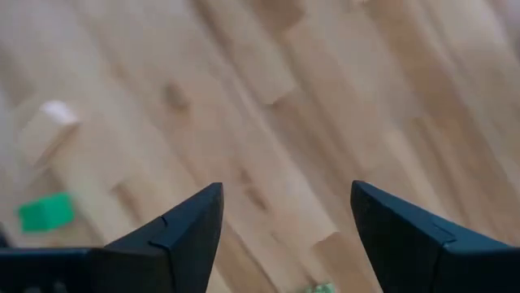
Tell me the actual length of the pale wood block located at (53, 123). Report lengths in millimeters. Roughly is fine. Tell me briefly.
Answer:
66mm or so.
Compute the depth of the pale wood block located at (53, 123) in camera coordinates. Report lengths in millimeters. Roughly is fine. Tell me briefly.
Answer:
Around 263mm.
